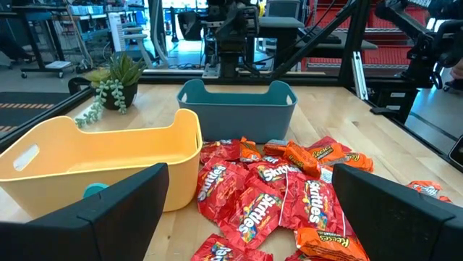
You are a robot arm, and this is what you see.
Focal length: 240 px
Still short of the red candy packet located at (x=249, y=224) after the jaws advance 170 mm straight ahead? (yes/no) No
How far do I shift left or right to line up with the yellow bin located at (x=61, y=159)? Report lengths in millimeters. 249 mm left
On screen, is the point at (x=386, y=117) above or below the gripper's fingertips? Above
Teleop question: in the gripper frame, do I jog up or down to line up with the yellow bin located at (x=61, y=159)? Down
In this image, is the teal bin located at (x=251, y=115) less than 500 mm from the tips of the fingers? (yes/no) Yes
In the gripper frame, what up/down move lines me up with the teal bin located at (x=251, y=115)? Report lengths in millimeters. 46 mm down
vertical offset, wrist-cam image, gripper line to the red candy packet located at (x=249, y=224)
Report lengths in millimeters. 123 mm down
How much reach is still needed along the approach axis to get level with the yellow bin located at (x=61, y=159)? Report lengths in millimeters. 193 mm
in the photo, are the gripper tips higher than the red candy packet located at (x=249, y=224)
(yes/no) Yes
